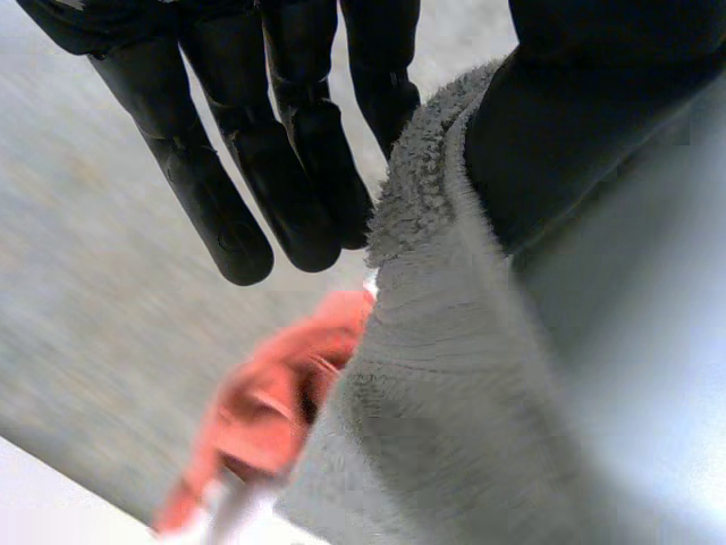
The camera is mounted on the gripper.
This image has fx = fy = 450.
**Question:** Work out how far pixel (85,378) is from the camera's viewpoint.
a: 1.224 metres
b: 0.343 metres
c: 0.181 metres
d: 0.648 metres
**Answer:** d

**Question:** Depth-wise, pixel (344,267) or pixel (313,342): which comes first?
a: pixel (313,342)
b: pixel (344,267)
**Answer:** a

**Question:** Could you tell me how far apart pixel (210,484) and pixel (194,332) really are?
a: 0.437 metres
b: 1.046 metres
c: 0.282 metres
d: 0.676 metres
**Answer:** c

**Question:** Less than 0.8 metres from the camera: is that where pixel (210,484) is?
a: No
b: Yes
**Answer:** b

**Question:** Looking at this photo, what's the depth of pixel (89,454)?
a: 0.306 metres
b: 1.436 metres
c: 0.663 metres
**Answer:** c

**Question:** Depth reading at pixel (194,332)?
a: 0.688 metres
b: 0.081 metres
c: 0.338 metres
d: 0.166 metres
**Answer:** a

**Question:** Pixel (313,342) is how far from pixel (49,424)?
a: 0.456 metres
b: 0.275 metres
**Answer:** a

